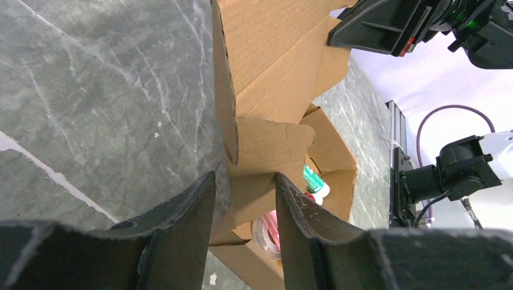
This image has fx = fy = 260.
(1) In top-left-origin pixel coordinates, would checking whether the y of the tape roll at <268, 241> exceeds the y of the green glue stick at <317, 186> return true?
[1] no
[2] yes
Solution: [2] yes
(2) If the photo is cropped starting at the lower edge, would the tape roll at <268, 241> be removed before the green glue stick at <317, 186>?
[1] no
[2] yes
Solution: [2] yes
